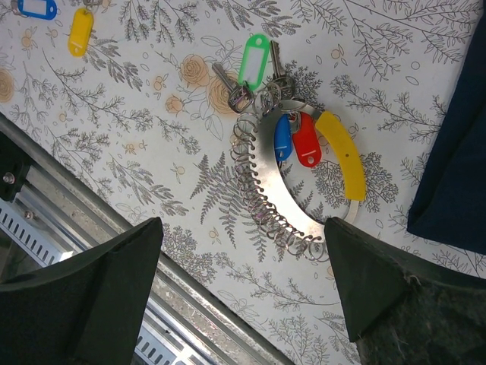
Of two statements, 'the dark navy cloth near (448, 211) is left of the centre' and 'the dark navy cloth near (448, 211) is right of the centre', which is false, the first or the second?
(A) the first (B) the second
A
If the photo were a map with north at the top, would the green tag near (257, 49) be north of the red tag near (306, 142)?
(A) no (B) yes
B
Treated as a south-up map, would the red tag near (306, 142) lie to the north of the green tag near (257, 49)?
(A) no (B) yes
B
